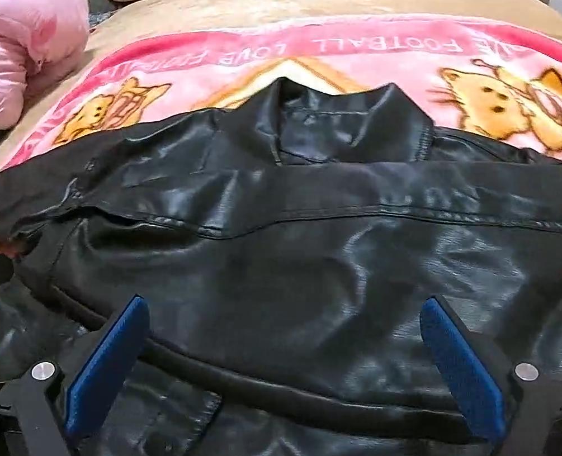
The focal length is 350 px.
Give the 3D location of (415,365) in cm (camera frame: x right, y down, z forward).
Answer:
(6.4, 6.7, 14.6)

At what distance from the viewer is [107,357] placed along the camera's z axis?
0.083 metres

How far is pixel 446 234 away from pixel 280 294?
101 millimetres

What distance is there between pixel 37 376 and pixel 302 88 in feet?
1.199

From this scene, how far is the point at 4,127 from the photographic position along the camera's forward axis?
0.581 metres

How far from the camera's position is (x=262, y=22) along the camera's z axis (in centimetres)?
67.3

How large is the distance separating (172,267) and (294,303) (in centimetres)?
9.3

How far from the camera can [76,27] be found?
0.677 metres

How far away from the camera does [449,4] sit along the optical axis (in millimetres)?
634

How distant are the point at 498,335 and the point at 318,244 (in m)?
0.115

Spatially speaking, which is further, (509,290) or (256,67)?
(256,67)

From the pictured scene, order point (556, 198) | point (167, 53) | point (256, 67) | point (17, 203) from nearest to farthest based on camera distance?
point (556, 198) < point (17, 203) < point (256, 67) < point (167, 53)

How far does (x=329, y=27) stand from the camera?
21.05 inches

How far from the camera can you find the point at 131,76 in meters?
0.541

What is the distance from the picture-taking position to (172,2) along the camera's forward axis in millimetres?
1196

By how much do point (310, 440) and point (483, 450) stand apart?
0.285 feet

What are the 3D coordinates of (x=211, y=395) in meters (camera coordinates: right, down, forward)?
(-0.038, 0.092, 0.169)

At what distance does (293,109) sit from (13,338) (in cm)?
33.5

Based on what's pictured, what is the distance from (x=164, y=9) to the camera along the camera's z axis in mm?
1118

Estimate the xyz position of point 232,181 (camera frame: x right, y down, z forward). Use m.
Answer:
(-0.037, -0.035, 0.257)

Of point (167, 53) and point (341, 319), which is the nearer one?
point (341, 319)

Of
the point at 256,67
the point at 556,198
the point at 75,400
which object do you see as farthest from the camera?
the point at 256,67

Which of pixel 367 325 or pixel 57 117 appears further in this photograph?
pixel 57 117
